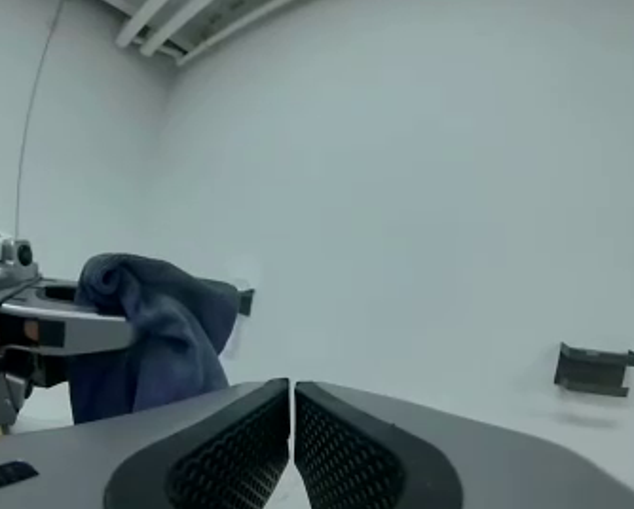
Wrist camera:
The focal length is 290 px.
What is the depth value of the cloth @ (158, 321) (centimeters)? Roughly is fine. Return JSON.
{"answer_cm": 18}
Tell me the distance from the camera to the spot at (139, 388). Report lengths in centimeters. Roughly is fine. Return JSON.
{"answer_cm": 17}
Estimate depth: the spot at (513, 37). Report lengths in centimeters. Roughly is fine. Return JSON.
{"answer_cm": 65}
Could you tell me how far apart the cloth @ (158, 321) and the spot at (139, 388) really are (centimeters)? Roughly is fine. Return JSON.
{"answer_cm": 5}
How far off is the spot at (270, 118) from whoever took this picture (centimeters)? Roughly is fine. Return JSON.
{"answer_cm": 113}
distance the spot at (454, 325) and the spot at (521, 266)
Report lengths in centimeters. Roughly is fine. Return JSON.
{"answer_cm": 21}
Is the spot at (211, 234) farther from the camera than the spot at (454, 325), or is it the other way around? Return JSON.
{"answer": "spot at (211, 234)"}
